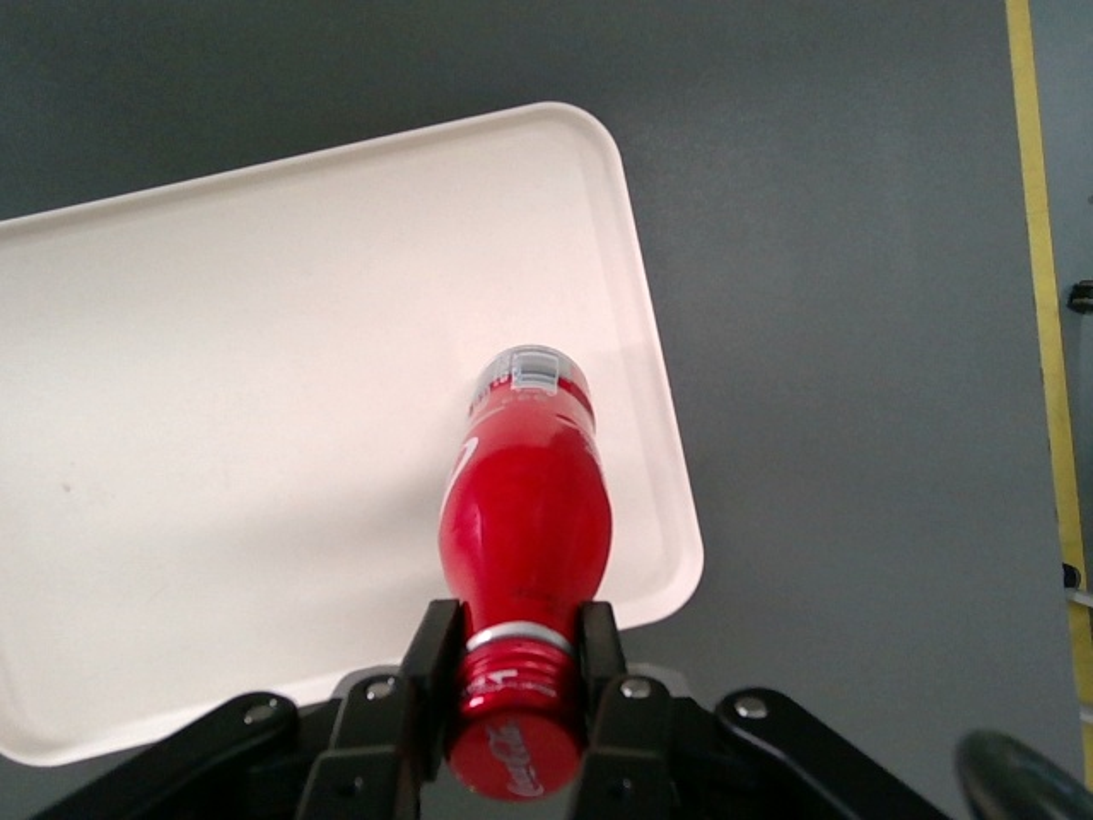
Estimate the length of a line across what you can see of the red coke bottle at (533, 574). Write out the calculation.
Real size ~ 3.9 cm
Opposite edges: (444, 574), (603, 574)
Apparent size = 603 - 444 = 159 px
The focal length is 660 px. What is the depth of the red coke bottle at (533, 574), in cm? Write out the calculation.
Distance from the camera = focal length * real size / apparent size = 660 * 3.9 / 159 = 16.2 cm
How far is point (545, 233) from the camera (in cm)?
32.9
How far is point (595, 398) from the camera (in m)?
0.338
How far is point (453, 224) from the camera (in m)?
0.326
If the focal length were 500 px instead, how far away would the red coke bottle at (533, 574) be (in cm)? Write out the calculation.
Distance from the camera = focal length * real size / apparent size = 500 * 3.9 / 159 = 12.3 cm
